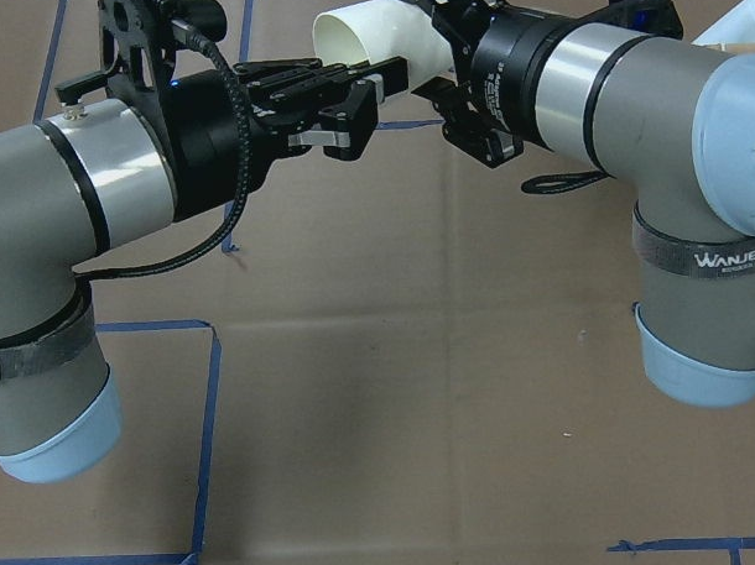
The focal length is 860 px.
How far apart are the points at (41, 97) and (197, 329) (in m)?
0.386
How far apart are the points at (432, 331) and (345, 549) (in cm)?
23.0
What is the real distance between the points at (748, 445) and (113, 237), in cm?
60.8
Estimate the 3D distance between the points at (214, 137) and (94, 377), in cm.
15.1
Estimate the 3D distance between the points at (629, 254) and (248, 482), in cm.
44.9
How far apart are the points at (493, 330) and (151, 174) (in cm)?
47.9
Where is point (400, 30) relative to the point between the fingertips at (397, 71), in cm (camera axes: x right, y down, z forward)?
0.2, -2.5, -0.6
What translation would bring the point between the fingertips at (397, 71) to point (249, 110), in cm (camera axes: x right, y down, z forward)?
-7.8, 5.1, -9.8
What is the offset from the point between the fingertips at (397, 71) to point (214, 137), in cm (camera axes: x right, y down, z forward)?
-9.5, 6.9, -10.9
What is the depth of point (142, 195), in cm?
45.1
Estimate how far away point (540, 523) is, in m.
0.794
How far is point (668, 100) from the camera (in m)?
0.404
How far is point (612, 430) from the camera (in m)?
0.828
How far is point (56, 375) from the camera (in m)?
0.463
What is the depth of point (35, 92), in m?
1.039
